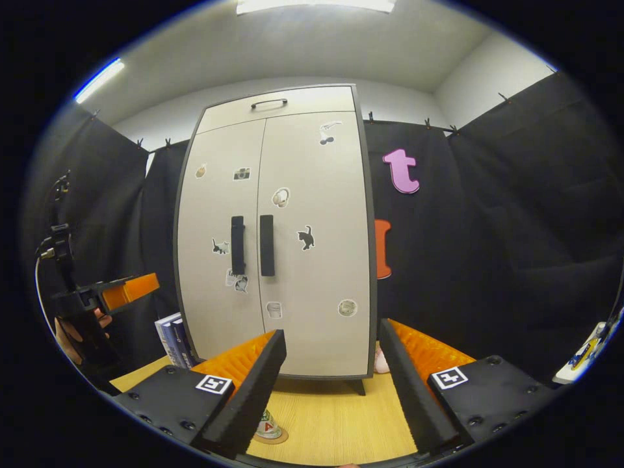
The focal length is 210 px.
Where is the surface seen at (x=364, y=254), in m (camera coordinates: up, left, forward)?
(-0.054, -0.124, 0.474)

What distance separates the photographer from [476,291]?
0.86 meters

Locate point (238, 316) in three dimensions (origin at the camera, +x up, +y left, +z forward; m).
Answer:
(-0.250, 0.201, 0.496)

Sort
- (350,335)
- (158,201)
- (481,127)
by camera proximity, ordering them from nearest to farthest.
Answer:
1. (350,335)
2. (481,127)
3. (158,201)

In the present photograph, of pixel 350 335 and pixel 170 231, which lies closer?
pixel 350 335

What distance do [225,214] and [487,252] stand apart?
3.984 ft

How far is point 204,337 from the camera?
506 mm

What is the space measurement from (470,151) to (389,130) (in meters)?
0.53

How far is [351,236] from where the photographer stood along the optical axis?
482 mm

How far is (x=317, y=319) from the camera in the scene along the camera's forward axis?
1.559ft

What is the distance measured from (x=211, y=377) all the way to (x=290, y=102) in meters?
0.75

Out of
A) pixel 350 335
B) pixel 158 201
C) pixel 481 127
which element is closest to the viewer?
pixel 350 335

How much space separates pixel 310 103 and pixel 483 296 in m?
1.31

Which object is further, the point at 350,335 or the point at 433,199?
the point at 433,199

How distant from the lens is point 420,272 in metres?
1.02

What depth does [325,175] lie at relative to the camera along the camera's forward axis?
0.50 m

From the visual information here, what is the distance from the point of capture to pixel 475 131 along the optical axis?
78.3 cm

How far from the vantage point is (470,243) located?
0.95 m

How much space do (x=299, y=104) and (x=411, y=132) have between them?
0.89 m

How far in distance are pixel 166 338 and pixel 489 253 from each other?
60.49 inches

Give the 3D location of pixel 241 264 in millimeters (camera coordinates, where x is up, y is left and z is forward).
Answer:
(-81, 167, 467)

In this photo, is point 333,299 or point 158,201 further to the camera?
point 158,201

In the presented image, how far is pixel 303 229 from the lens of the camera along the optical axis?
1.621 ft
